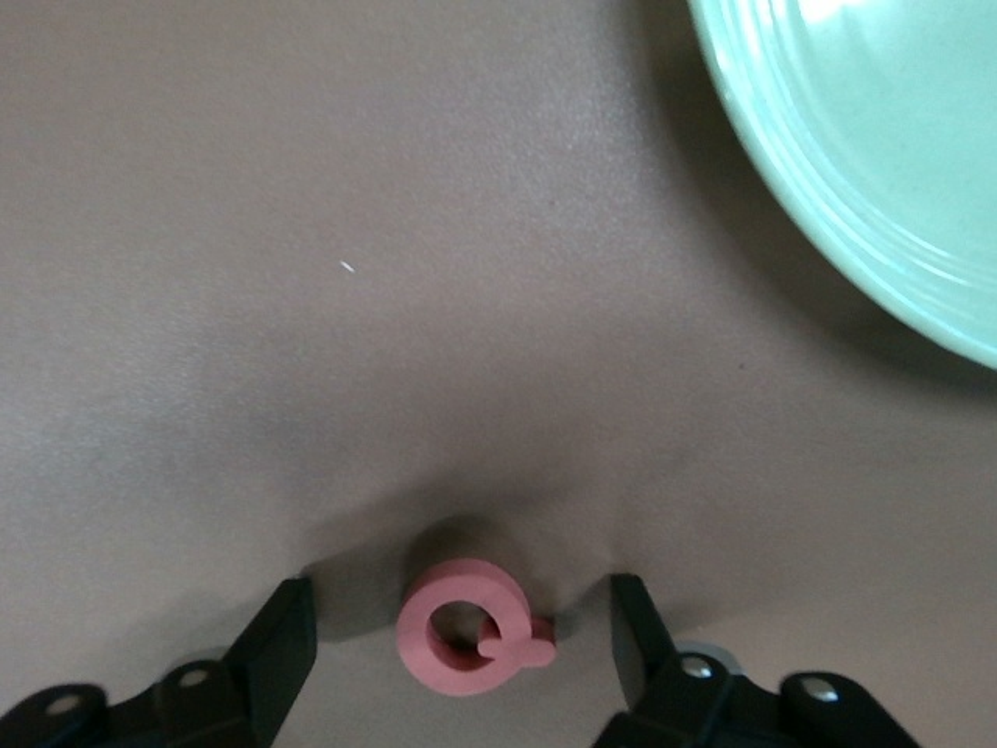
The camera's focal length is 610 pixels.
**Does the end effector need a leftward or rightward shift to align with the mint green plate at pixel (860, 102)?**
right

